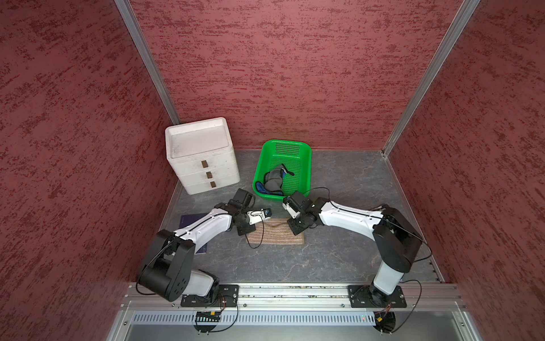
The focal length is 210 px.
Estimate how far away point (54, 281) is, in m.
0.519
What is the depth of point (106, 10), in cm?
66.6
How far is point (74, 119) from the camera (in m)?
0.559
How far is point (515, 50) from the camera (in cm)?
59.0
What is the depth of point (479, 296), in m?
0.692
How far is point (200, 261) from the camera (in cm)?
84.7
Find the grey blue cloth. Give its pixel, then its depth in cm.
(273, 180), 100.7 cm
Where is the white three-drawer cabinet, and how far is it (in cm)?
(201, 153), 88.0 cm
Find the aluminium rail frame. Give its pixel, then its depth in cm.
(433, 312), 77.0 cm
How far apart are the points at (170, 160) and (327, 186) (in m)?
0.765
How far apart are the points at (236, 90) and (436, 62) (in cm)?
86.1
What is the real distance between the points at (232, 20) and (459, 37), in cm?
84.9
